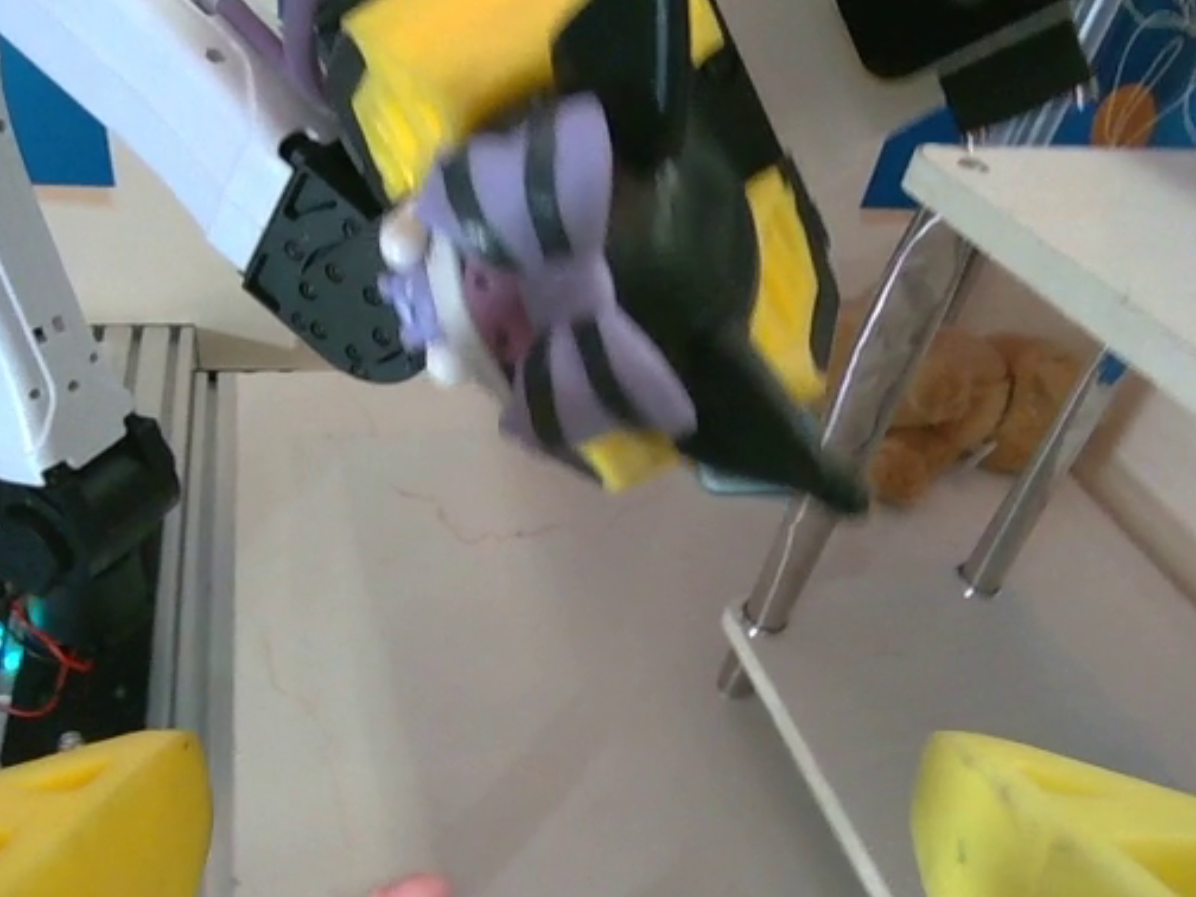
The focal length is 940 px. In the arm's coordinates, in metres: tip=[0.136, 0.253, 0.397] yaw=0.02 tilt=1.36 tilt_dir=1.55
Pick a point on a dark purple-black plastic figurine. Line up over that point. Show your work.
Dark purple-black plastic figurine: pixel (532, 269)
Where the gripper would land: below the picture
Gap right in the picture ~ -0.011 m
Gap up in the picture ~ 0.022 m
Picture right, in the arm's axes = (cos(yaw), sin(yaw)) = (cos(0.02), sin(0.02)) = (1.000, 0.020)
Picture up, in the arm's axes = (-sin(yaw), cos(yaw)) = (-0.020, 1.000)
Move = gap right * picture right + gap up * picture up = -0.011 * (1.000, 0.020) + 0.022 * (-0.020, 1.000) = (-0.011, 0.022) m
New position = tip + move = (0.136, 0.253) + (-0.011, 0.022) = (0.125, 0.275) m
Distance to move = sqrt((-0.011)**2 + 0.022**2) = 0.025 m
Lined up before moving (within 0.02 m)? 0.025 >= 0.02, so no
